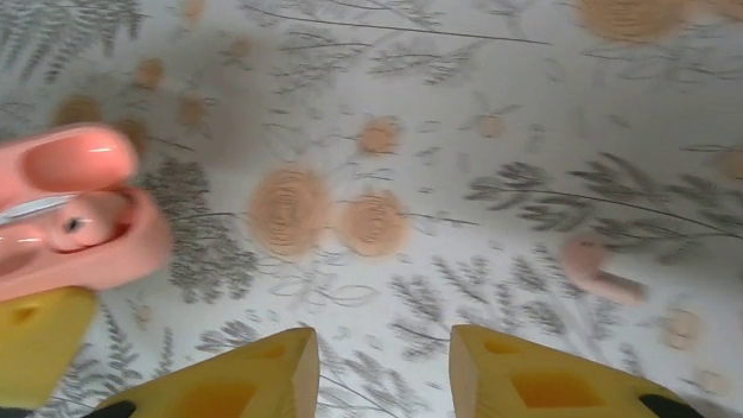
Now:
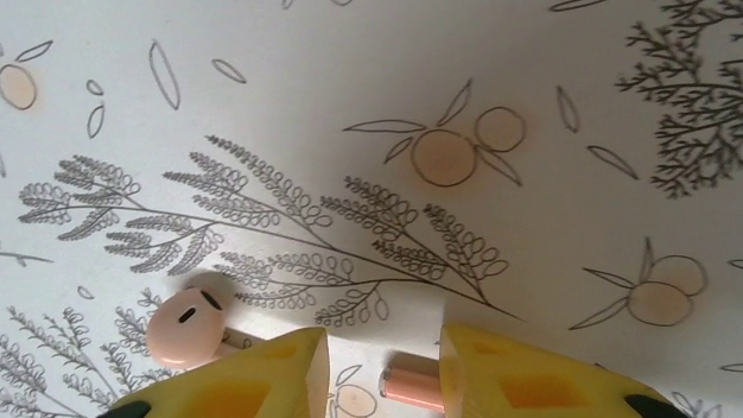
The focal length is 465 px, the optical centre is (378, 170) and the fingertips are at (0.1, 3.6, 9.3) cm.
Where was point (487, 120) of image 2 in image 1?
out of view
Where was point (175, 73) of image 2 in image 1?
[586, 122]
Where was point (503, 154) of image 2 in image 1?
out of view
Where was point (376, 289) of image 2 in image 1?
[700, 240]
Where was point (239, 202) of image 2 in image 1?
[615, 187]
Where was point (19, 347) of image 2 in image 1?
[430, 285]
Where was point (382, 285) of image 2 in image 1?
[704, 238]
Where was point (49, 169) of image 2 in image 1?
[494, 169]
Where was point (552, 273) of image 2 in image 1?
out of view
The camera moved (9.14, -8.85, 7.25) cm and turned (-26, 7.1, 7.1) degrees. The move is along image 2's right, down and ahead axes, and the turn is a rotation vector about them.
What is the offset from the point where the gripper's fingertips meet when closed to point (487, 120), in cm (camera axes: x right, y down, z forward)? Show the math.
Same point in image 1: out of view, so can't triangulate
Depth by eye ≈ 8.1 cm
Right of the camera = (x - centre x) * depth / focal length = (487 - 378) * 8.1 / 465 = 1.9 cm
Down from the camera = (y - centre y) * depth / focal length = (120 - 170) * 8.1 / 465 = -0.9 cm
Offset = (right, down, depth) - fingertips = (1.9, -0.9, 8.1) - (0.1, 3.6, 9.3) = (1.8, -4.5, -1.2) cm
Is that point where the fingertips would close? no
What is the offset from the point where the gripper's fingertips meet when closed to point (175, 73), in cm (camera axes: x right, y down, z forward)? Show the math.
Same point in image 1: (586, 122)
Lens distortion: small
With the camera's turn undone = (586, 122) rotated by (26, -7.1, -7.1) degrees = (527, -137)
Disparity in x = 527 - 175 = 352 px
Pixels from centre = 527 - 378 = 149 px
Depth = (focal length * move right - pixels from centre * move ahead) / disparity = (465 * 9.14 - 149 * 7.25) / 352 = (4250.1 - 1080.25) / 352 = 3169.85 / 352 = 9.0 cm
Right of the camera = (x - centre x) * depth / focal length = (175 - 378) * 9.0 / 465 = -3.9 cm
Down from the camera = (y - centre y) * depth / focal length = (73 - 170) * 9.0 / 465 = -1.9 cm
Offset = (right, down, depth) - fingertips = (-3.9, -1.9, 9.0) - (0.1, 3.6, 9.3) = (-4.0, -5.5, -0.3) cm
Is that point where the fingertips would close? no
